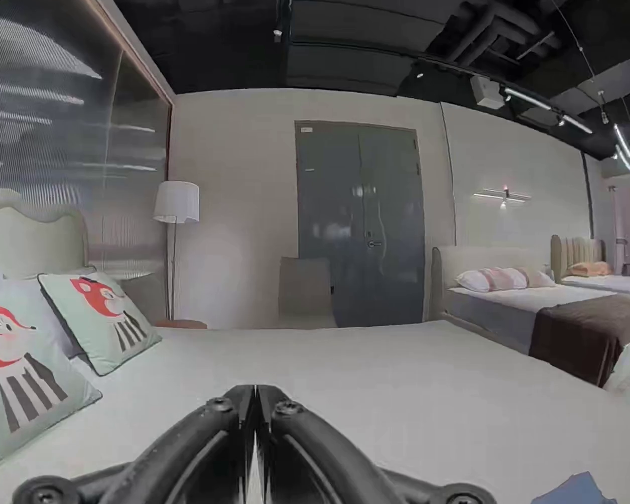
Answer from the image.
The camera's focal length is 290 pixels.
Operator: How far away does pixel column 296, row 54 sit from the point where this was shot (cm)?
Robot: ~238.9 centimetres
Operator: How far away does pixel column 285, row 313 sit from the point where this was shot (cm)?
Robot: ~199.4 centimetres
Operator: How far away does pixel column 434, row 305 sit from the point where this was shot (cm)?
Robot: ~310.1 centimetres
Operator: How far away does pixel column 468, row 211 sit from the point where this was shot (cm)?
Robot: ~326.3 centimetres
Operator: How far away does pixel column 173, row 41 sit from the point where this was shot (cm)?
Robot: ~272.9 centimetres
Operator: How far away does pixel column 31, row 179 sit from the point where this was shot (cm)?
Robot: ~80.2 centimetres
